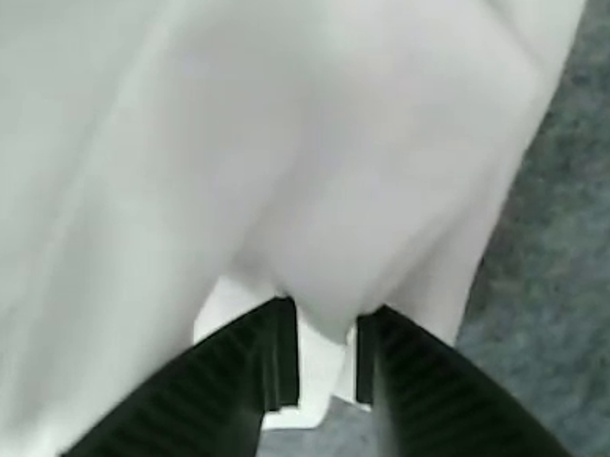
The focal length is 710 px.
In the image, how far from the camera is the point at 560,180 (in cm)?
13.7

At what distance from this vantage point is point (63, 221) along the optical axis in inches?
5.32

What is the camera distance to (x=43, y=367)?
152mm

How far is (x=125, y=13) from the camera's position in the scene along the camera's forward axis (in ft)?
0.38

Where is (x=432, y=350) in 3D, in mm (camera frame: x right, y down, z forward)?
(23, 22, 125)

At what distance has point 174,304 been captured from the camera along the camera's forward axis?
14.8 cm

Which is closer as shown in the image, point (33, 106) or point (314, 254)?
point (33, 106)

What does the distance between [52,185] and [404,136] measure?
6.5cm

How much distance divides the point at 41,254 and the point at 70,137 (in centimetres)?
2.6

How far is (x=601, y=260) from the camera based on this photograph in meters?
0.15

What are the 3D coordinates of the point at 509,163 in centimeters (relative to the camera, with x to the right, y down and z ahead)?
(4.0, -1.3, 13.7)

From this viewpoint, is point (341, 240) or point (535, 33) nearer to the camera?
point (535, 33)

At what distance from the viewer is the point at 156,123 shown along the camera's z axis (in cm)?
12.5

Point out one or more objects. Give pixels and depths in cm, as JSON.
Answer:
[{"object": "white shirt", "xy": [156, 59], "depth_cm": 11.9}]

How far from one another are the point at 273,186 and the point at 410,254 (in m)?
0.03

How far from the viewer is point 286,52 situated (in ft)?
0.40

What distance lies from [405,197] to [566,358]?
6.3 centimetres
